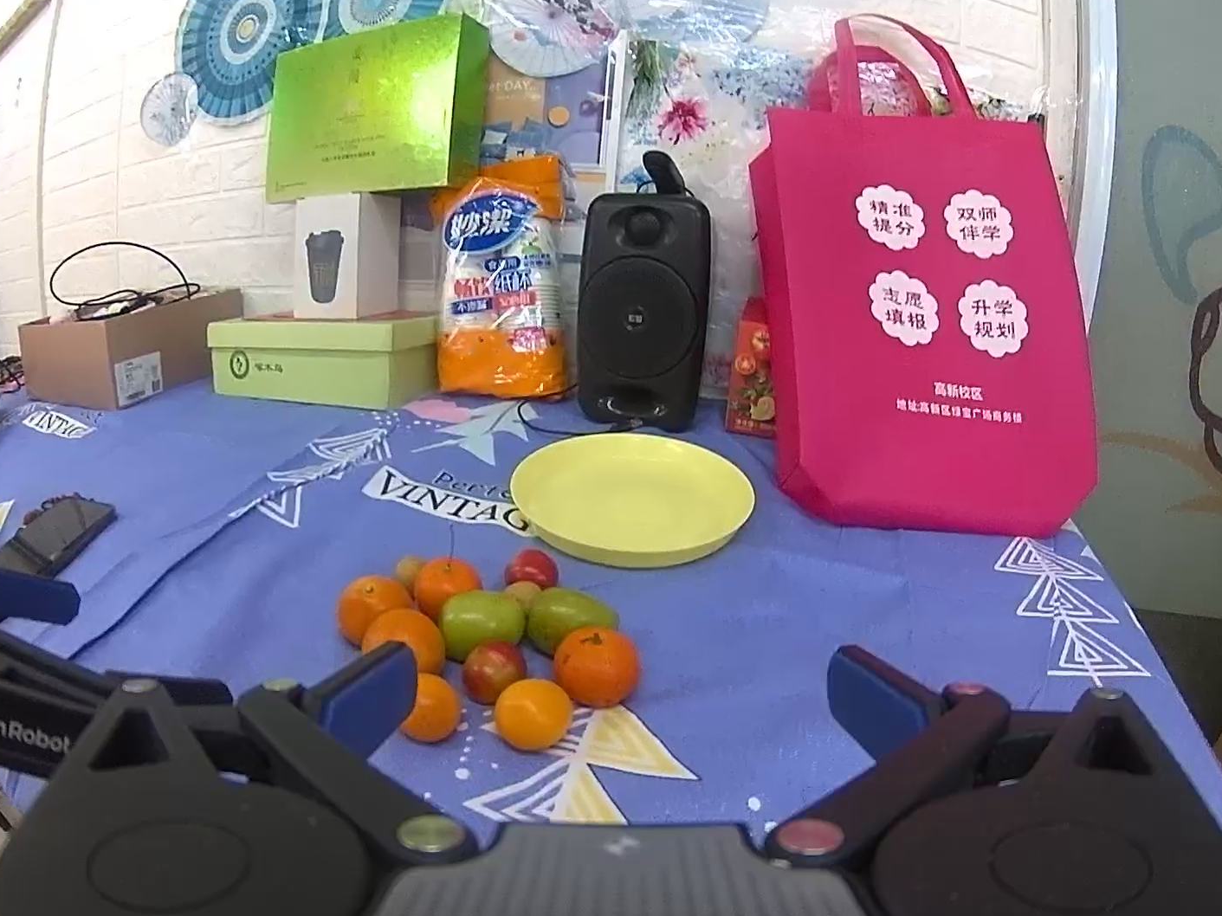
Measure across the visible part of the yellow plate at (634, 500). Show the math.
Actual size ≈ 16.9 cm
Opposite edges: (513, 500), (753, 500)
Apparent size = 753 - 513 = 240 px
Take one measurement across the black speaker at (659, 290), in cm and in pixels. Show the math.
Actual size ≈ 11.5 cm
Opposite edges: (581, 284), (708, 294)
Apparent size = √((708 - 581)² + (294 - 284)²) = 127 px
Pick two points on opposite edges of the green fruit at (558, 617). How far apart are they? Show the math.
Actual size ≈ 3.9 cm
Opposite edges: (526, 631), (599, 601)
Apparent size = √((599 - 526)² + (631 - 601)²) = 79 px
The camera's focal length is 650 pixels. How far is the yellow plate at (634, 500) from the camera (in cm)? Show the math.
Depth = focal length · actual size / apparent size = 650 · 16.9 / 240 = 45.8 cm
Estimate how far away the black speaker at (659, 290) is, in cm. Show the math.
Depth = focal length · actual size / apparent size = 650 · 11.5 / 127 = 58.9 cm
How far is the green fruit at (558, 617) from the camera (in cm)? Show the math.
Depth = focal length · actual size / apparent size = 650 · 3.9 / 79 = 32.1 cm
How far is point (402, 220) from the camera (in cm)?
68.2
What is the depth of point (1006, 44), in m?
0.469
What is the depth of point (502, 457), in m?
0.529
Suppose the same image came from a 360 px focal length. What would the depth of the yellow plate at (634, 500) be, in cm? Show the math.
Depth = focal length · actual size / apparent size = 360 · 16.9 / 240 = 25.3 cm
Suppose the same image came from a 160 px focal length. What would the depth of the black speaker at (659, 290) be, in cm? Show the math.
Depth = focal length · actual size / apparent size = 160 · 11.5 / 127 = 14.5 cm
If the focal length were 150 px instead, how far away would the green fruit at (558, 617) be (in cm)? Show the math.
Depth = focal length · actual size / apparent size = 150 · 3.9 / 79 = 7.4 cm
